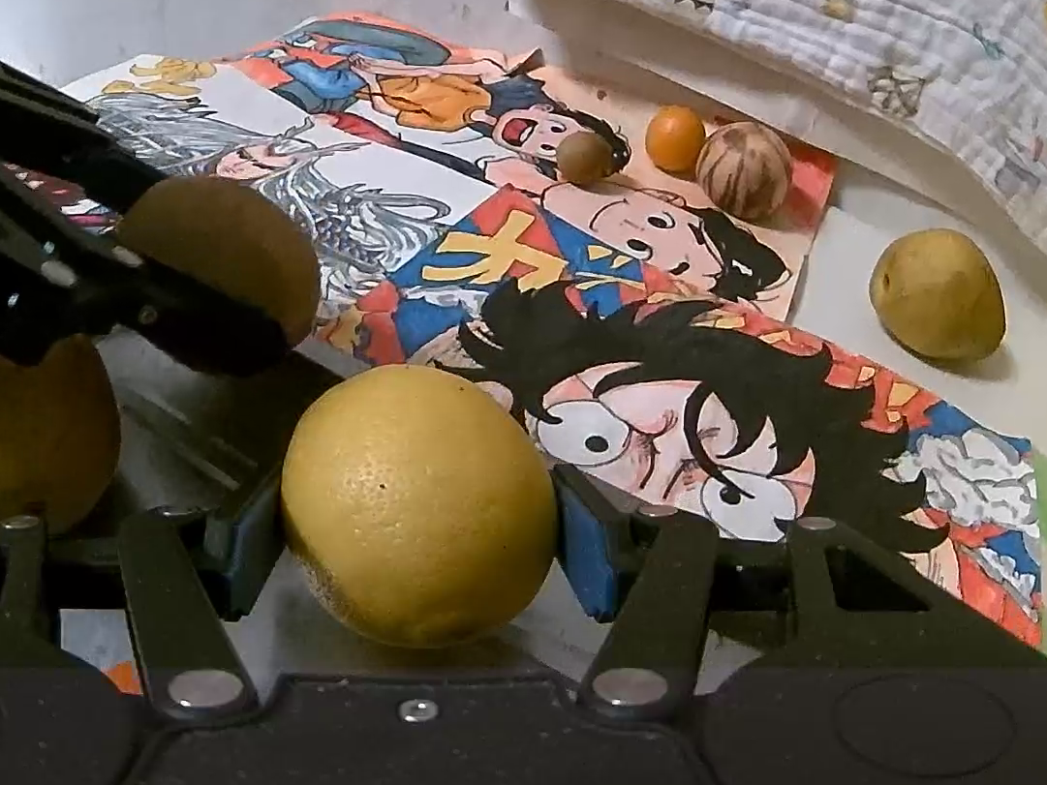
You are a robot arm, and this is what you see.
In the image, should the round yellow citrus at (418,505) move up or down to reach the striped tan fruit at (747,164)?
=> Up.
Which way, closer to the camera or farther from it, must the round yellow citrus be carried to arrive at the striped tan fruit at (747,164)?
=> Farther.
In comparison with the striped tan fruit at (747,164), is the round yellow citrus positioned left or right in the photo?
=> Left.
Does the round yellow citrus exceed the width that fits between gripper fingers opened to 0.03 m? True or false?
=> True.
